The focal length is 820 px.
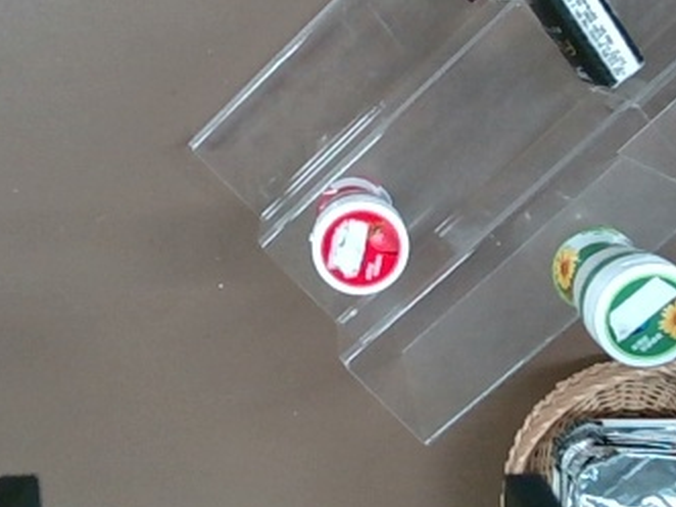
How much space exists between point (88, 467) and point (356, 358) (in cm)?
25.3

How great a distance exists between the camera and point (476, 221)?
1.932 ft

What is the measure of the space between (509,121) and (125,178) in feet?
0.926

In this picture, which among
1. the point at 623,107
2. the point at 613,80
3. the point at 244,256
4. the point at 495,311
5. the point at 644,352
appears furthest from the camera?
the point at 244,256

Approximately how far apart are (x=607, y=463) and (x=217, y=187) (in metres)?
0.340

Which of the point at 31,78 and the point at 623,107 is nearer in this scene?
the point at 623,107

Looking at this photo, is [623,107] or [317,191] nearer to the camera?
[623,107]

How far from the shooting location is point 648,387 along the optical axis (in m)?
0.617

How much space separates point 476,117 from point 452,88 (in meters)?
0.028

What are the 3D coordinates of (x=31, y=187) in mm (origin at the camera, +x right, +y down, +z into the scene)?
(-223, -49, 587)

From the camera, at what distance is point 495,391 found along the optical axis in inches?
25.07

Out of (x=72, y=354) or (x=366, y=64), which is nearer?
(x=366, y=64)

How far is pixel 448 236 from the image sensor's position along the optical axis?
0.594 m

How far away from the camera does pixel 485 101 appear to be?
1.895 feet

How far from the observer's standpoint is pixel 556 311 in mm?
531

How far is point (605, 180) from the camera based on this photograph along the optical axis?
0.500 m

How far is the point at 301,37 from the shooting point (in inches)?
21.91

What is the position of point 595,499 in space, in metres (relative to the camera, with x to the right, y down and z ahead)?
(0.183, 0.175, 0.593)

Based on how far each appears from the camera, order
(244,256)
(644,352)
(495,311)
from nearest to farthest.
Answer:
(644,352) → (495,311) → (244,256)

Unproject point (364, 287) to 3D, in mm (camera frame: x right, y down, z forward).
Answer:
(14, 17, 421)

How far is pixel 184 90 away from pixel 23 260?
0.581ft

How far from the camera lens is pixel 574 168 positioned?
1.762 feet

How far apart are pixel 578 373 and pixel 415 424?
0.541 ft
